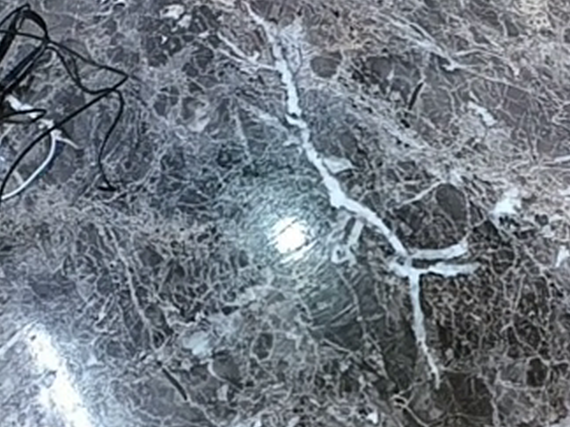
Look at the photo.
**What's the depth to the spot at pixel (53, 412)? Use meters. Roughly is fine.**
Roughly 0.25 m.

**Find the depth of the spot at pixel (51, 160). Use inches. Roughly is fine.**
Roughly 12 in.

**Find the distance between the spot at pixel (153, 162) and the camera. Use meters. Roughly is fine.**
Roughly 0.29 m.

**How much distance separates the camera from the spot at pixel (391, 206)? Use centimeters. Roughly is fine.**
Roughly 25 cm.

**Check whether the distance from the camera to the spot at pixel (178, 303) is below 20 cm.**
No.

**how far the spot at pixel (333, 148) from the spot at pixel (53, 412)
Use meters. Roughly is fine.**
Roughly 0.17 m.

